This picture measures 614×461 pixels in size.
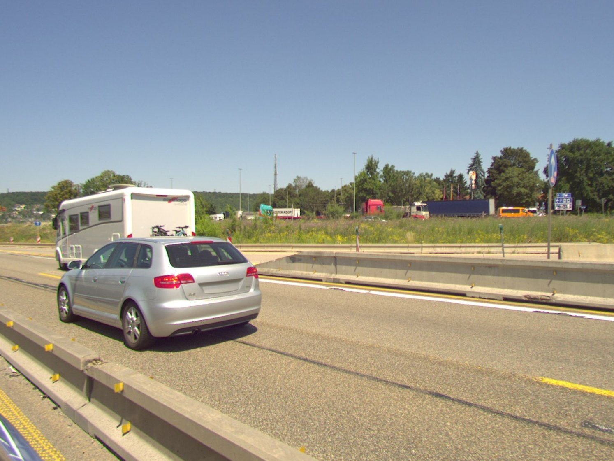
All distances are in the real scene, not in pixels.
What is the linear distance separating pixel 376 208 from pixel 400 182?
11.6 m

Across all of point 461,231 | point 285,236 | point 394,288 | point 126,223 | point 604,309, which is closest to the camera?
point 604,309

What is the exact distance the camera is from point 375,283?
32.1 feet

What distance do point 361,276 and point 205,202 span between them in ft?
19.7

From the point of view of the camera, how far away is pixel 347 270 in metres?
10.3

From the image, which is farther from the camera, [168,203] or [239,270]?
[168,203]

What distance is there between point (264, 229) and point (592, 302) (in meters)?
27.0

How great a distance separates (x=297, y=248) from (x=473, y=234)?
35.1ft

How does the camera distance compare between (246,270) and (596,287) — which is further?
(596,287)

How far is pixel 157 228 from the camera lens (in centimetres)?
1241

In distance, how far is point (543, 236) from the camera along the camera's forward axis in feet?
68.2

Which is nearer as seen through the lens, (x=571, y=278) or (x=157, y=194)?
(x=571, y=278)

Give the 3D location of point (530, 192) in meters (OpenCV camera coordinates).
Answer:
(40.29, -6.65, 71.75)

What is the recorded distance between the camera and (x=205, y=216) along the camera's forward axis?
1342cm

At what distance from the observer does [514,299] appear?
7.62 metres

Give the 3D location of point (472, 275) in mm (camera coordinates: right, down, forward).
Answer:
(3356, 880, 8149)

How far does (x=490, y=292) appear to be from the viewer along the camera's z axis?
7808mm

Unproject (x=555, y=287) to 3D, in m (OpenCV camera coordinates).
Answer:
(4.46, 1.00, 7.13)

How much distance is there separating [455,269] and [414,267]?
98cm

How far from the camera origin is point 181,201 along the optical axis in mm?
12976

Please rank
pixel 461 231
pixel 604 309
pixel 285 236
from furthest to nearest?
pixel 285 236
pixel 461 231
pixel 604 309

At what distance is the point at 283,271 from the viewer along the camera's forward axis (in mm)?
5109

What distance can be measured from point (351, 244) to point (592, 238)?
41.7 feet
